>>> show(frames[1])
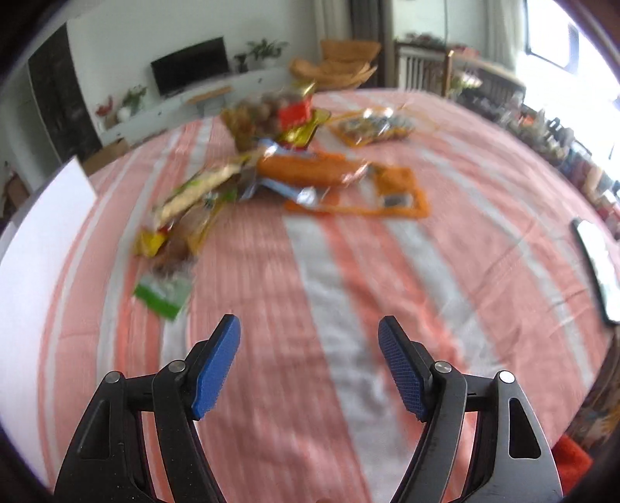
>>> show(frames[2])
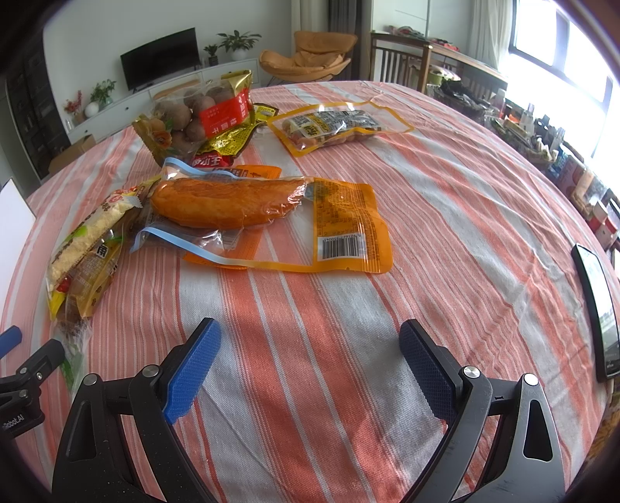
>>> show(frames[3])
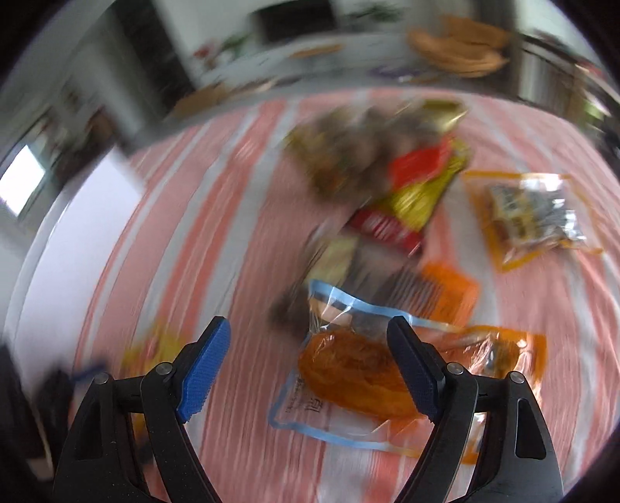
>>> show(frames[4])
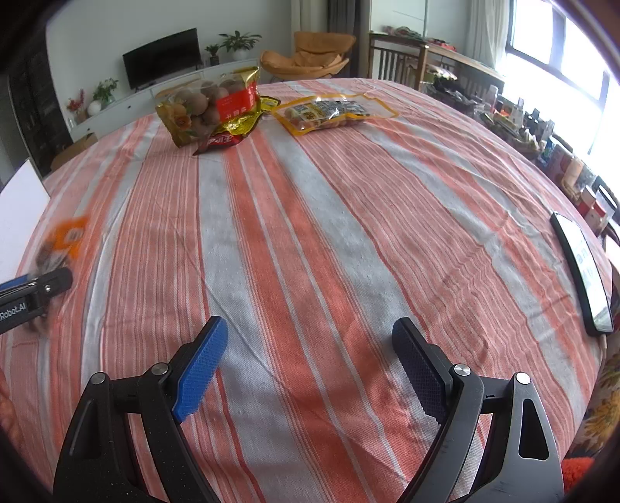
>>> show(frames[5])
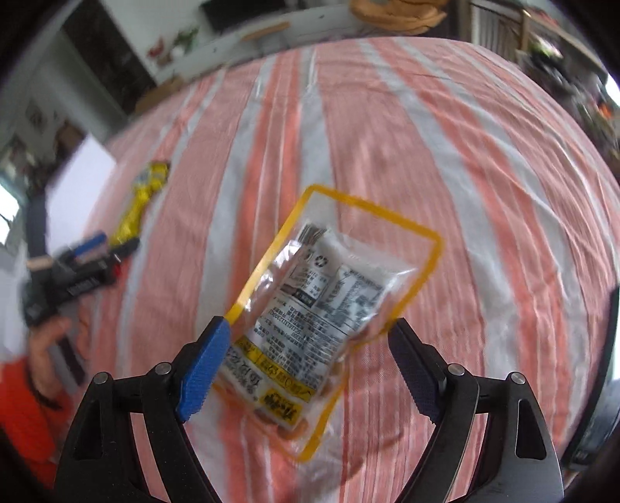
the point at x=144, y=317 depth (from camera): 169 mm
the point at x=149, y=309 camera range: 171 mm
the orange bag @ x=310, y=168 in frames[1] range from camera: 226 mm
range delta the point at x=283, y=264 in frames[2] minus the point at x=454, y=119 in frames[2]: -194 mm
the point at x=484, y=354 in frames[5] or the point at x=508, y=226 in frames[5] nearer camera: the point at x=484, y=354 in frames[5]
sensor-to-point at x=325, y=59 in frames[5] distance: 285 mm
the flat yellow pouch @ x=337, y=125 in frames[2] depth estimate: 223 mm
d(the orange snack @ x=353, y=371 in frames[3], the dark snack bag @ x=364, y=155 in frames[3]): 125 mm
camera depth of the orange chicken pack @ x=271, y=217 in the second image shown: 155 mm
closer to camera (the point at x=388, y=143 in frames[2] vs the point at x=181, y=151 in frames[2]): the point at x=181, y=151 in frames[2]
